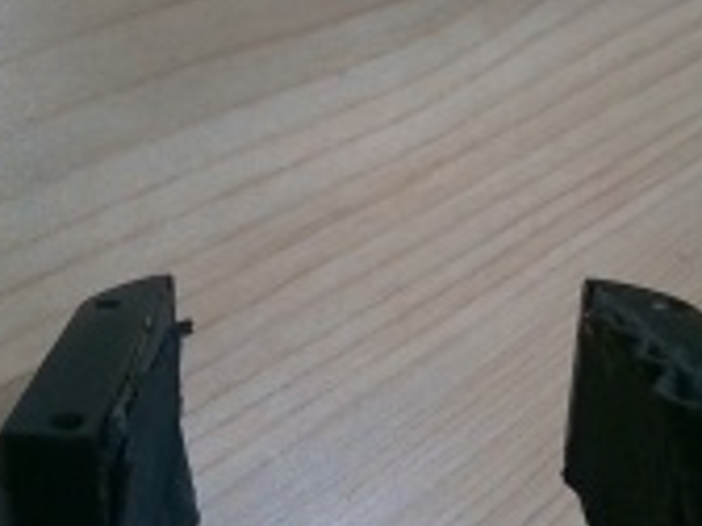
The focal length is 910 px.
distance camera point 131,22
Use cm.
13.4 centimeters.
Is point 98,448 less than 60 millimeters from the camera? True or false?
False.
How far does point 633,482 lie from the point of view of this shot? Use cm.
9.2 centimeters.
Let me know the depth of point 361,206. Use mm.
155 millimeters.
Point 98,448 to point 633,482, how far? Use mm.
53 millimeters.
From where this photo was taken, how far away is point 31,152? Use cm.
12.4 centimeters.
